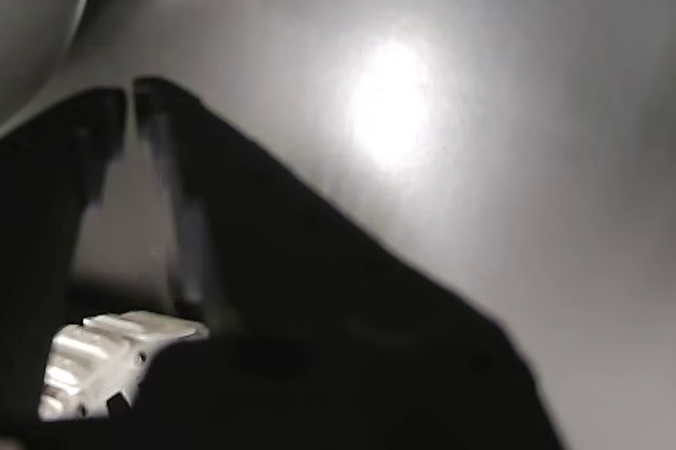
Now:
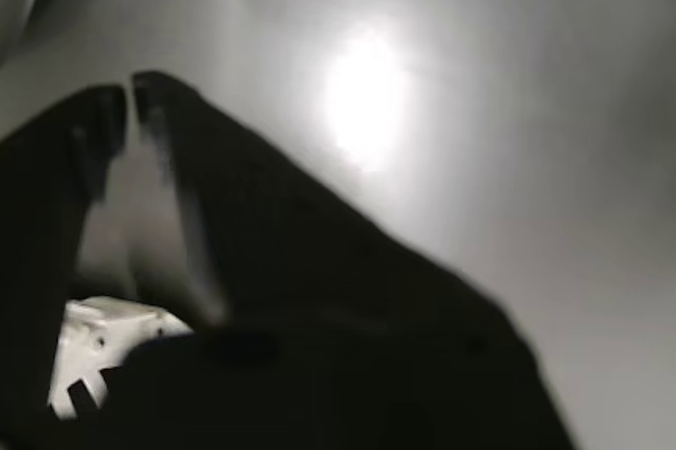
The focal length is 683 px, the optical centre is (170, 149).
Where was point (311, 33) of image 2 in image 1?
[346, 45]
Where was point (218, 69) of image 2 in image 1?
[259, 83]
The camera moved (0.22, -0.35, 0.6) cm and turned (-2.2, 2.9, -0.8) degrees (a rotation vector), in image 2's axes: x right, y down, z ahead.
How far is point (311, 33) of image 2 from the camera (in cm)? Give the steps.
Same point in image 1: (346, 45)
Lens distortion: too large to triangulate
Depth ~ 13.7 cm
